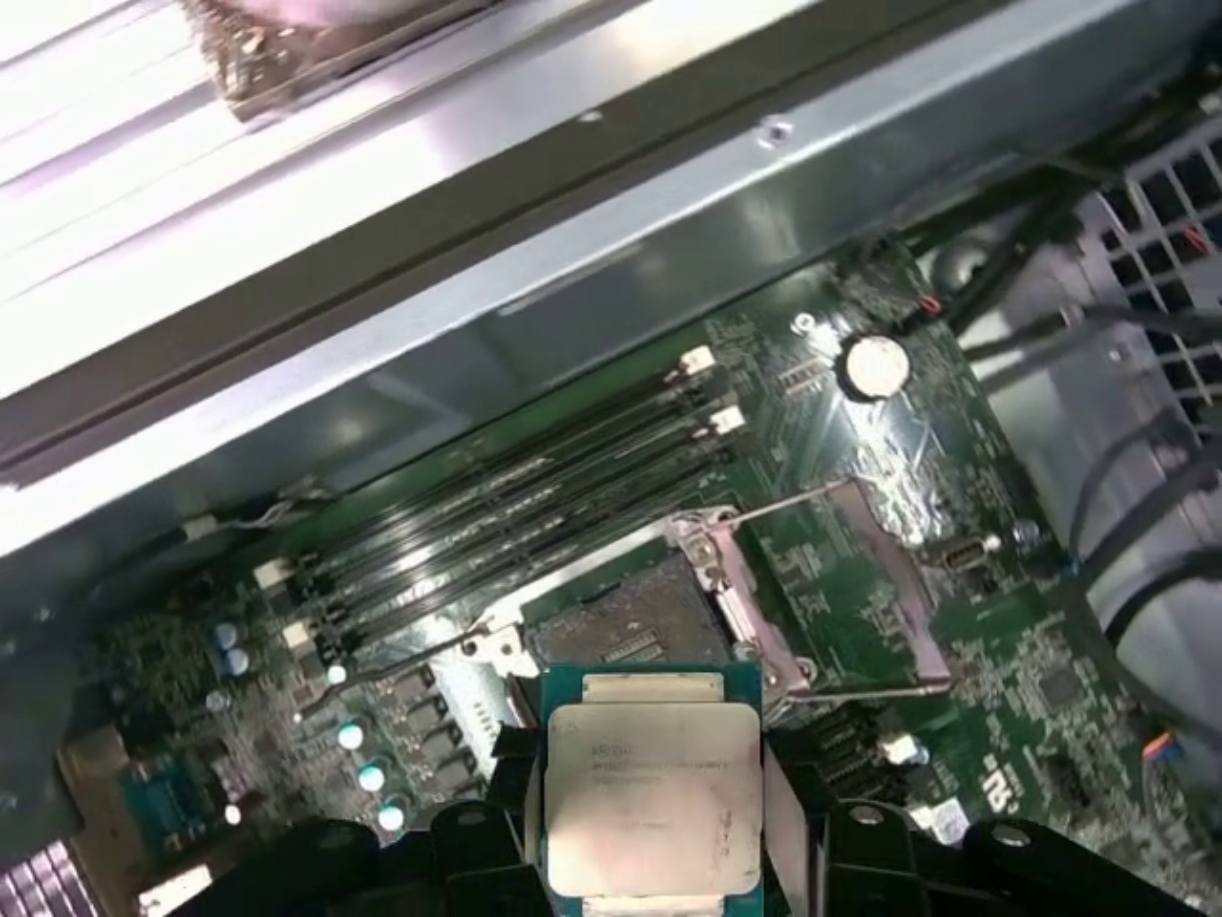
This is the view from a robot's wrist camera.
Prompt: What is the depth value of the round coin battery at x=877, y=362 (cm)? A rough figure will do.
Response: 25 cm.

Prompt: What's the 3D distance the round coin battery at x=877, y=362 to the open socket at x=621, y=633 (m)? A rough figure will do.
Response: 0.12 m.

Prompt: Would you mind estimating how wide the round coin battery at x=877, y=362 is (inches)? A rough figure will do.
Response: 1 in.

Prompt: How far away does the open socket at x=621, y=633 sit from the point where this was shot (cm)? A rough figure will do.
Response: 25 cm.

